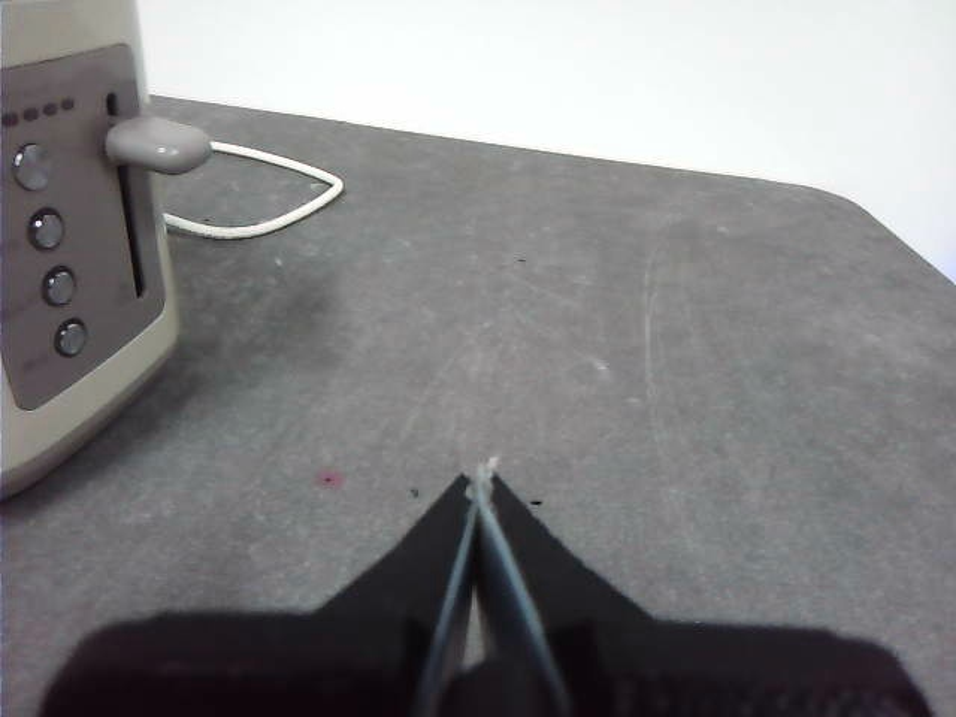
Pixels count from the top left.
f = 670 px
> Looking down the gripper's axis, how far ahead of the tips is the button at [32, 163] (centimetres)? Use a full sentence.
Moving straight along its axis, the tool tip reaches the level of the button at [32, 163] after 9.7 centimetres.
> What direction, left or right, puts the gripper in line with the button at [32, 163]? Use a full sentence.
The side of the gripper that the button at [32, 163] is on is the left.
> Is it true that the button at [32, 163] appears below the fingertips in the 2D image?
No.
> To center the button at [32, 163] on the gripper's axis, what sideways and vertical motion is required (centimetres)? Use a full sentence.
The sideways and vertical offset from the gripper's axis to the button at [32, 163] is 13.9 centimetres to the left and 5.3 centimetres up.
